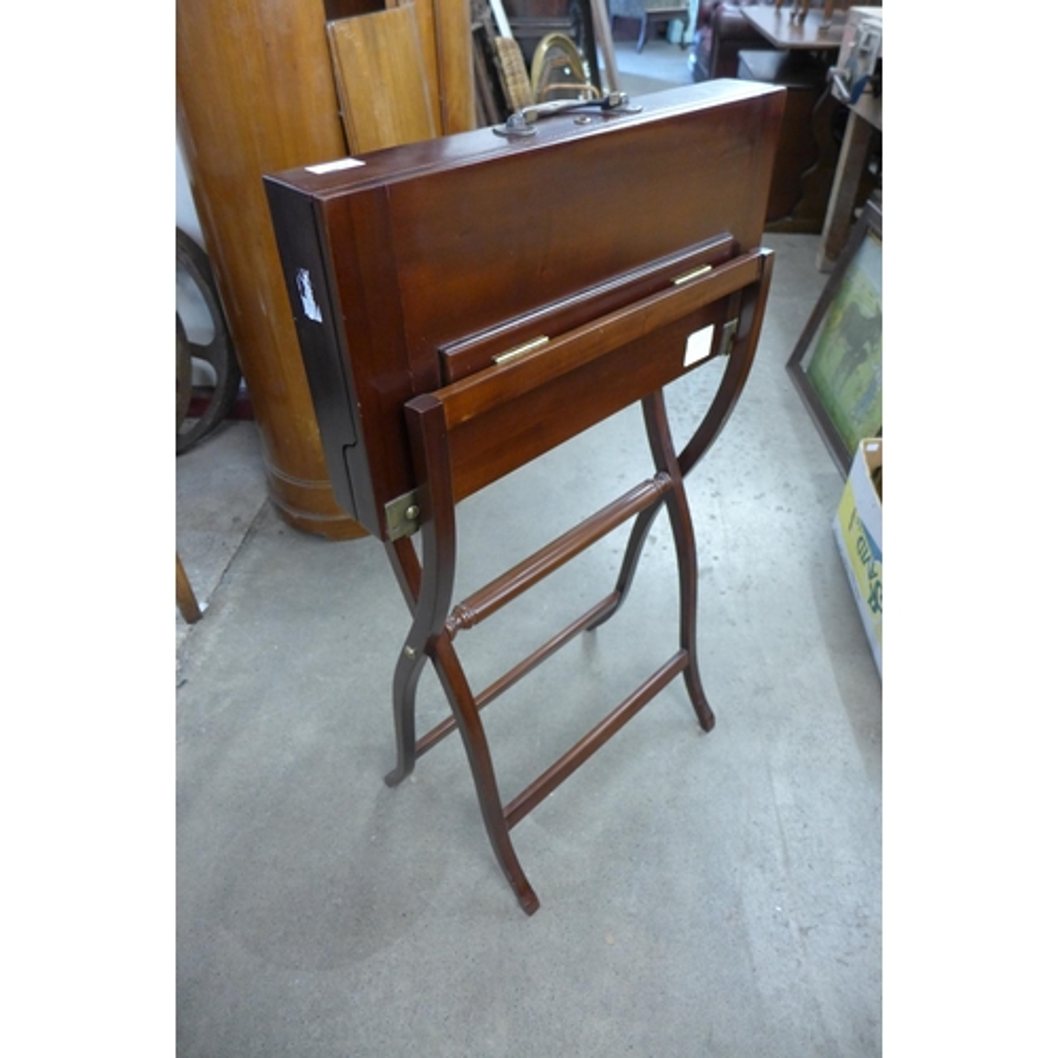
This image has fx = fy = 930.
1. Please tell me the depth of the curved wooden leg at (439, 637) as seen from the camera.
119.8 cm.
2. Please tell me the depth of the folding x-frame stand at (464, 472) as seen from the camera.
107.7 cm.
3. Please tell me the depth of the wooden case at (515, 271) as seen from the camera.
101.0 cm.
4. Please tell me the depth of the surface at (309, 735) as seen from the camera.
171.8 cm.
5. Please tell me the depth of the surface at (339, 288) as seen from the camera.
90.6 cm.
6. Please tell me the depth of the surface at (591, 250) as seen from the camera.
106.8 cm.
